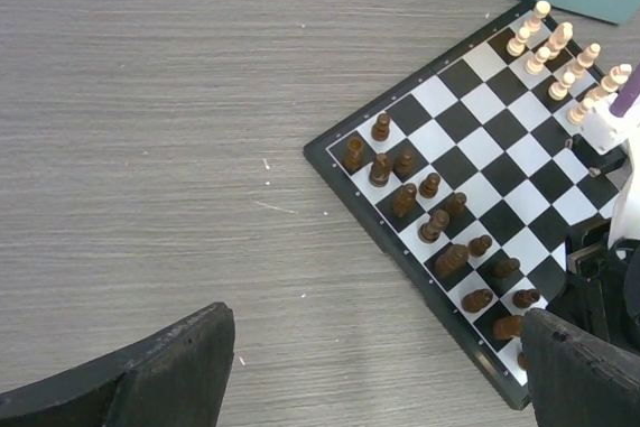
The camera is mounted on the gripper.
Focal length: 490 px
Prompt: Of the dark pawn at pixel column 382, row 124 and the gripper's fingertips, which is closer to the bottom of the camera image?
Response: The gripper's fingertips

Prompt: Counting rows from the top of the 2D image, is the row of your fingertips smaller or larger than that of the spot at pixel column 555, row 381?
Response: Smaller

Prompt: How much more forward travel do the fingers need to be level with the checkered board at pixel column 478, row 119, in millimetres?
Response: 294 mm

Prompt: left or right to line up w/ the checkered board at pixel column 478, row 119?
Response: Right

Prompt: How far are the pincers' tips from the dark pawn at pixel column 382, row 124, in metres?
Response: 0.280 m

